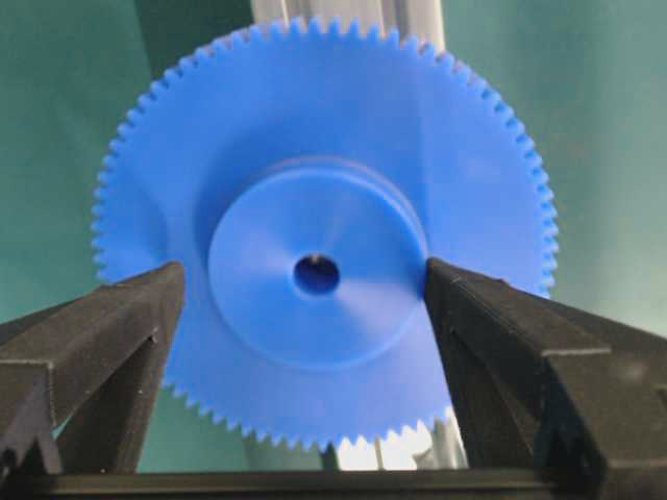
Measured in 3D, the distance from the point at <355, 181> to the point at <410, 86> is 1.1 inches.
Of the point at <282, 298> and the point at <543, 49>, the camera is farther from the point at <543, 49>.
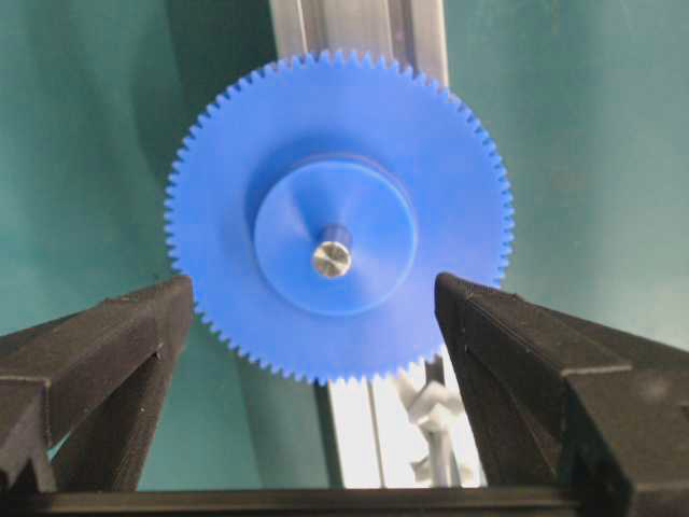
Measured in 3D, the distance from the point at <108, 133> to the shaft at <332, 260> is 6.2 inches.
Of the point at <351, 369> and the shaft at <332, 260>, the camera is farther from the point at <351, 369>.
